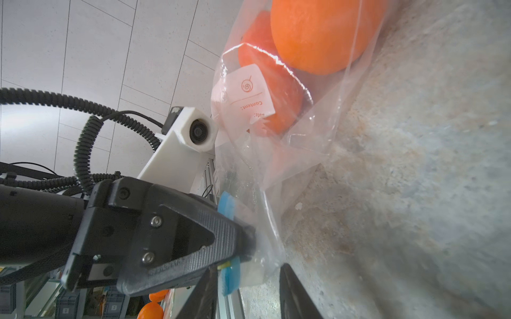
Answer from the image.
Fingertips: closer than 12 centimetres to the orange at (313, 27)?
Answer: No.
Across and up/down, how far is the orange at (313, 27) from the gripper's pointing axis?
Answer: Right: 4.1 centimetres, up: 11.2 centimetres.
